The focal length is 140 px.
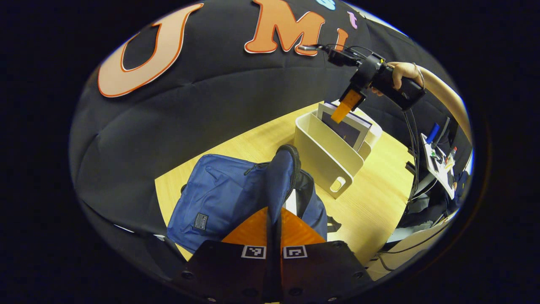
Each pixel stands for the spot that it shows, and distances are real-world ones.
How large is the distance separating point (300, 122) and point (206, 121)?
1.020 feet

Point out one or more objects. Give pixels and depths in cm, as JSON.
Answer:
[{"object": "bag", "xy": [219, 198], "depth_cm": 29.9}]

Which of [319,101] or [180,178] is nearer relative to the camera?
[180,178]

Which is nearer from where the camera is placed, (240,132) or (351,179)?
(351,179)

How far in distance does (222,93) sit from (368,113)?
1.361m

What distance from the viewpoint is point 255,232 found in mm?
88

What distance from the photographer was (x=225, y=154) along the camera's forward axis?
53.0 centimetres

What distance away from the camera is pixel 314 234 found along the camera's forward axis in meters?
0.082

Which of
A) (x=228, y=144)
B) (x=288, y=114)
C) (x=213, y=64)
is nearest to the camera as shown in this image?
(x=213, y=64)

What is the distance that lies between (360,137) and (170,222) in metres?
0.563

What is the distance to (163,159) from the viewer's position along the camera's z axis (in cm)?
39.5

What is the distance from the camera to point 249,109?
19.96 inches

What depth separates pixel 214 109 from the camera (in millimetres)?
404

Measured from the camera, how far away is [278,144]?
57.7 cm

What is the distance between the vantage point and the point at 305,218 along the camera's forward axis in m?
0.313

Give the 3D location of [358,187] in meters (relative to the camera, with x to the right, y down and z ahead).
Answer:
(0.330, 0.140, 0.404)

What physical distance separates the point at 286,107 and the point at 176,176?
2.047 feet

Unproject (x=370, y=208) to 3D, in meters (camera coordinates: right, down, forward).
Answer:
(0.360, 0.219, 0.340)
